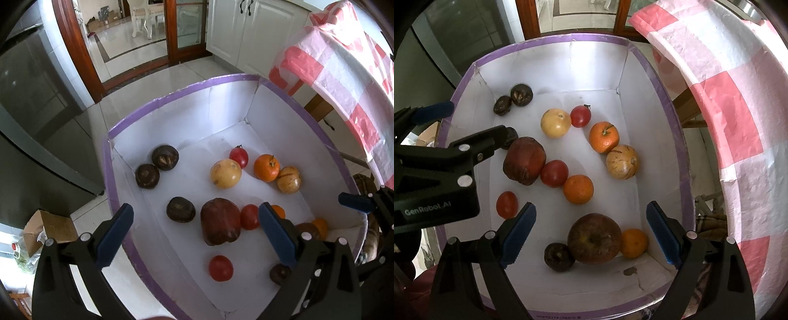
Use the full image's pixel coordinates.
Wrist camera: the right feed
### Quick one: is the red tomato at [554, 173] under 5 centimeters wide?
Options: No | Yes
Yes

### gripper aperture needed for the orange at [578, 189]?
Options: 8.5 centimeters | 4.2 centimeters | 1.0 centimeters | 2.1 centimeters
4.2 centimeters

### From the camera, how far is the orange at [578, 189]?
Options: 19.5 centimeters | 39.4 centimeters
19.5 centimeters

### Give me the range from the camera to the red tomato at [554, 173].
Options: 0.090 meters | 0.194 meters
0.194 meters

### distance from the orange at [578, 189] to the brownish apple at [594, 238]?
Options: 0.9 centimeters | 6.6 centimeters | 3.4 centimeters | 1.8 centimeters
6.6 centimeters

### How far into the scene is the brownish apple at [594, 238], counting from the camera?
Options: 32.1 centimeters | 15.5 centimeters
15.5 centimeters

